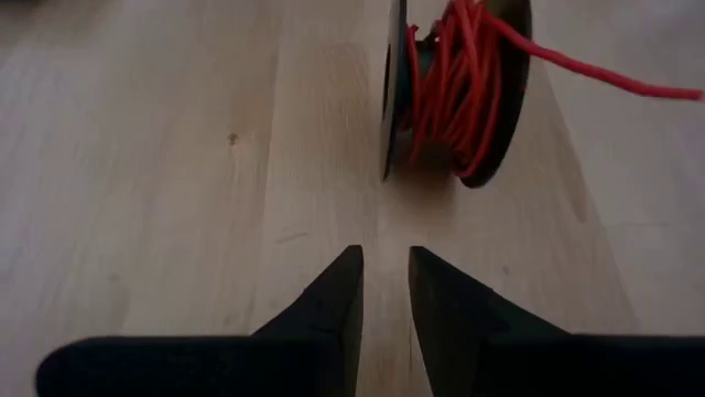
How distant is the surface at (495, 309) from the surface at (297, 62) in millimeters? 148
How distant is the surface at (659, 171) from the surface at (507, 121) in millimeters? 96
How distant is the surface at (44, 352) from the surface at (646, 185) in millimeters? 230
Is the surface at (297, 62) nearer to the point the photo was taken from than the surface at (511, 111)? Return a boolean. false
